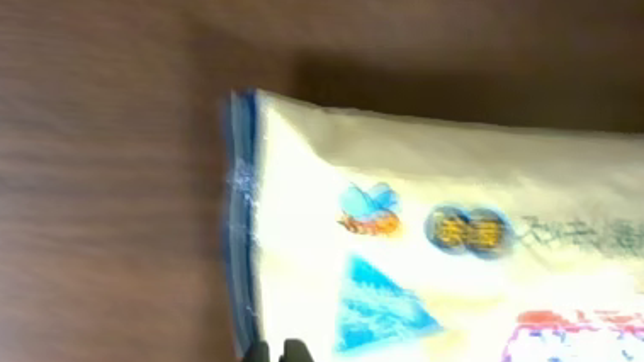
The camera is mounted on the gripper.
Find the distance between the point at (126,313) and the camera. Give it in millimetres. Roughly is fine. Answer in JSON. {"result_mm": 176}
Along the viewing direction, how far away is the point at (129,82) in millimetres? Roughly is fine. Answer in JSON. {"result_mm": 143}
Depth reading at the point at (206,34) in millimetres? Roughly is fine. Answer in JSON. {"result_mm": 140}
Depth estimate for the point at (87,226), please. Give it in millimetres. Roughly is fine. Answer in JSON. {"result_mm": 160}
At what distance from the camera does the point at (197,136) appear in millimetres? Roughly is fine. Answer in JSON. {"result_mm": 152}
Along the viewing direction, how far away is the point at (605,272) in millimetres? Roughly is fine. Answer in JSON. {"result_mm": 143}
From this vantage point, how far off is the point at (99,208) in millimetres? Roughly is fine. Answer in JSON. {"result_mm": 158}
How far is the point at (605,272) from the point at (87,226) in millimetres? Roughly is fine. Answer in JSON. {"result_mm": 142}
